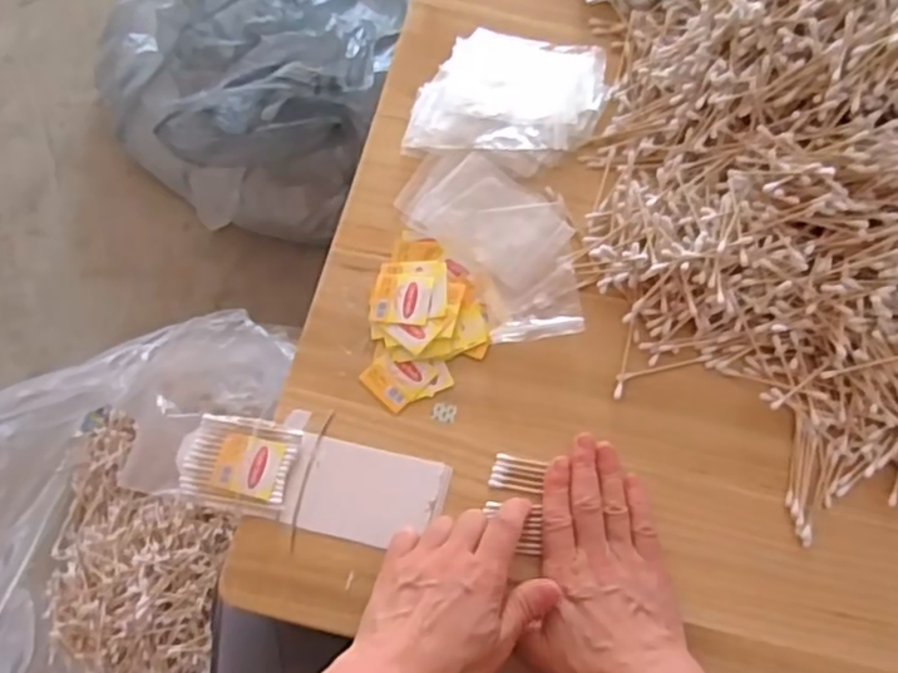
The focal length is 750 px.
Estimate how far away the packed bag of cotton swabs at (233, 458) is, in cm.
50.4
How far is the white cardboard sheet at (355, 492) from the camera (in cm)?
49.6
